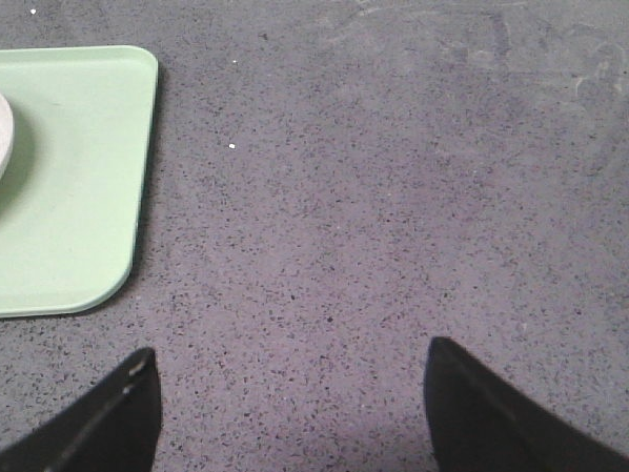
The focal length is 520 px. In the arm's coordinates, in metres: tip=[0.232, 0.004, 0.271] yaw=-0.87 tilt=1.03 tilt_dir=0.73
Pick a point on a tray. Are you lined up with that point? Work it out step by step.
Tray: at (70, 210)
Where the gripper would land if lowered straight down: below the image
Error right in the image: about -0.164 m
Error up in the image: about 0.193 m
Image right, in the arm's axes = (cos(yaw), sin(yaw)) = (cos(-0.87), sin(-0.87)) = (0.645, -0.764)
Image up, in the arm's axes = (-sin(yaw), cos(yaw)) = (0.764, 0.645)
Move = error right * image right + error up * image up = -0.164 * (0.645, -0.764) + 0.193 * (0.764, 0.645) = (0.042, 0.250) m
New position = tip + move = (0.232, 0.004) + (0.042, 0.250) = (0.274, 0.254) m
Distance to move = sqrt(0.042^2 + 0.250^2) = 0.254 m
Lined up (within 0.02 m)? 0.254 >= 0.02, so no
